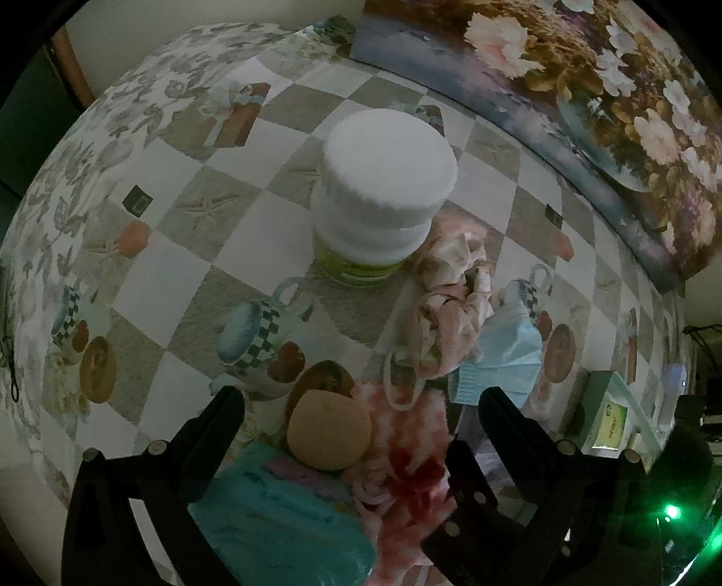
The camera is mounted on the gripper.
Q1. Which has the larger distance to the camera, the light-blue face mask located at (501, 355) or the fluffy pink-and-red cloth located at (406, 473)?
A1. The light-blue face mask is further away.

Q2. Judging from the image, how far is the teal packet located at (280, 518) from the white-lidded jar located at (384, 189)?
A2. About 4.8in apart.

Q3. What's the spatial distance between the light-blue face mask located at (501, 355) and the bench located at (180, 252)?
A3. I get 9.1in.

